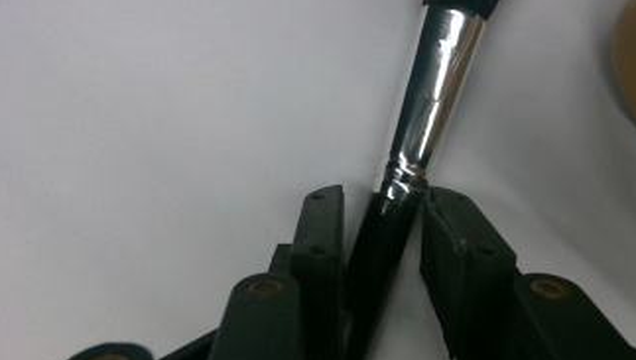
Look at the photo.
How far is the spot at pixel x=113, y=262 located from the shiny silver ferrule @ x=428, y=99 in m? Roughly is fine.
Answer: 0.09 metres
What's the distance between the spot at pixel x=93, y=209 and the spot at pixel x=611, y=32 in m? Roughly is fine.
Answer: 0.14 metres
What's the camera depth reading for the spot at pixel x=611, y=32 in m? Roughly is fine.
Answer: 0.10 metres
